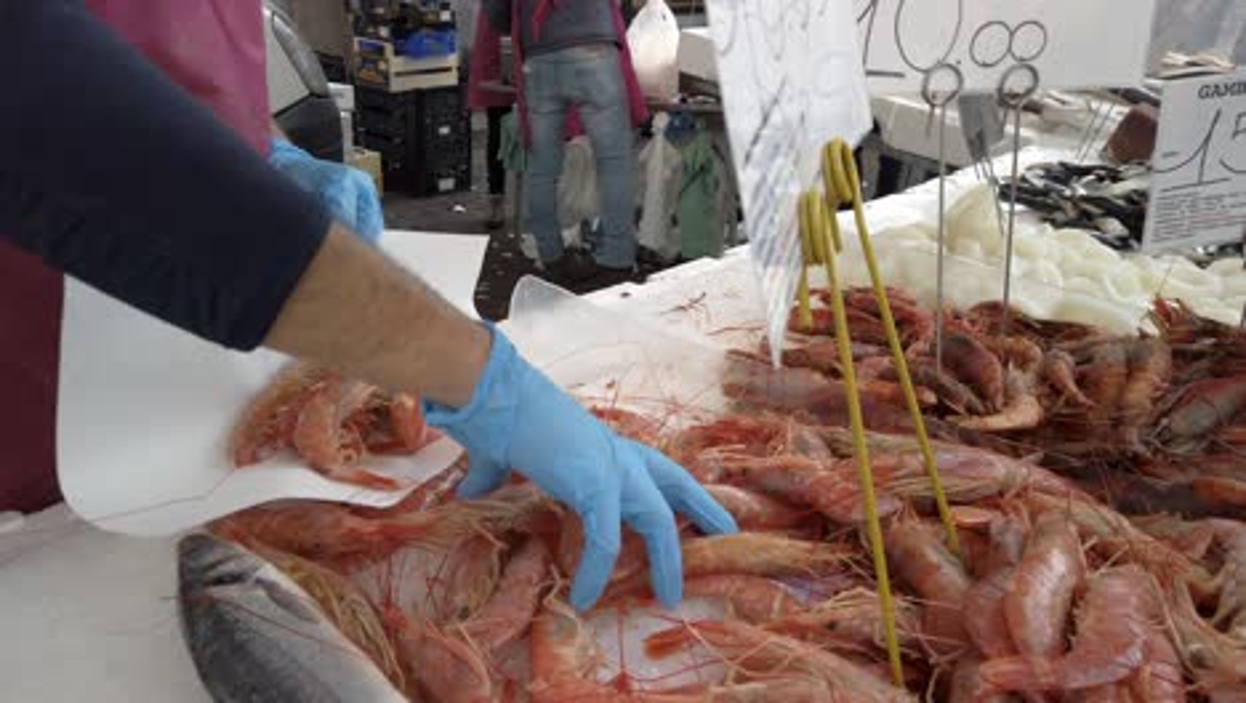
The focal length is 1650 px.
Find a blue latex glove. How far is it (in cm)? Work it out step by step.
Position in the image: (579, 472)
Opposite edges: (475, 392), (682, 565)
Apparent size = sqrt((682 - 475)**2 + (565 - 392)**2) = 270 px
Actual size ~ 19.1 cm
Depth = focal length * actual size / apparent size = 1650 * 19.1 / 270 = 116.7 cm
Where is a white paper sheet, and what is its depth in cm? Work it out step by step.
Position in the image: (193, 408)
Opposite edges: (59, 456), (475, 312)
Apparent size = sqrt((475 - 59)**2 + (456 - 312)**2) = 440 px
Actual size ~ 33.7 cm
Depth = focal length * actual size / apparent size = 1650 * 33.7 / 440 = 126.4 cm
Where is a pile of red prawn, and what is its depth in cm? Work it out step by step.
Position in the image: (328, 424)
Opposite edges: (240, 419), (429, 432)
Apparent size = sqrt((429 - 240)**2 + (432 - 419)**2) = 189 px
Actual size ~ 15.2 cm
Depth = focal length * actual size / apparent size = 1650 * 15.2 / 189 = 132.7 cm
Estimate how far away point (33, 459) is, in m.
1.327
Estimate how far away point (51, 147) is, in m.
0.973
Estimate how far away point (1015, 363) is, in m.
1.513
